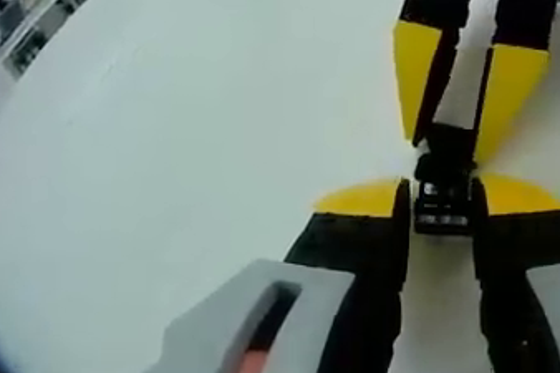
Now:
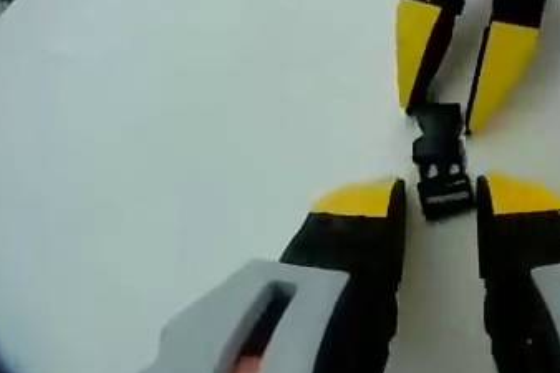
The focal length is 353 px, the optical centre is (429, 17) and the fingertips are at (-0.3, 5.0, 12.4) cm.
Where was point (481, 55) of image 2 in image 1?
[484, 84]
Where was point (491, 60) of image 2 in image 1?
[494, 89]
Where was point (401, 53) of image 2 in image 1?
[402, 88]
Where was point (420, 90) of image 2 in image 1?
[424, 122]
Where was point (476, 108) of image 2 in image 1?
[481, 138]
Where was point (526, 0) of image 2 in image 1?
[532, 16]
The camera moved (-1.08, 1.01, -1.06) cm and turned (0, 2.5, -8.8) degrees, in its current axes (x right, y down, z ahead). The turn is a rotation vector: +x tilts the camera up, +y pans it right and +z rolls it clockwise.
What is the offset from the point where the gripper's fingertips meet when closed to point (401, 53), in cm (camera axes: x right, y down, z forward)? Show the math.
In image 1: (402, 88)
Lens distortion: small
With the camera's turn undone = (402, 88) rotated by (0, -2.5, 8.8) degrees = (376, 82)
Disparity in y = 82 - 53 = 29 px
Pixels from centre = 82 - 17 = 65 px
Depth = (focal length * move down - pixels from centre * move ahead) / disparity = (353 * 1.01 - 65 * (-1.06)) / 29 = (356.53 - (-68.9)) / 29 = 425.43 / 29 = 14.7 cm
Right of the camera = (x - centre x) * depth / focal length = (401 - 429) * 14.7 / 353 = -1.2 cm
Down from the camera = (y - centre y) * depth / focal length = (53 - 17) * 14.7 / 353 = 1.5 cm
From the fingertips = (right, down, depth) - fingertips = (-1.2, 1.5, 14.7) - (-0.3, 5.0, 12.4) = (-0.9, -3.5, 2.3) cm
Between the fingers? no
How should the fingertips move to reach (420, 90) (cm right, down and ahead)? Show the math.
In image 1: (424, 122)
Lens distortion: too large to triangulate
Depth by eye ~ 15.3 cm
Right of the camera = (x - centre x) * depth / focal length = (420 - 429) * 15.3 / 353 = -0.4 cm
Down from the camera = (y - centre y) * depth / focal length = (90 - 17) * 15.3 / 353 = 3.2 cm
From the fingertips = (right, down, depth) - fingertips = (-0.4, 3.2, 15.3) - (-0.3, 5.0, 12.4) = (-0.1, -1.8, 2.9) cm
Between the fingers? no
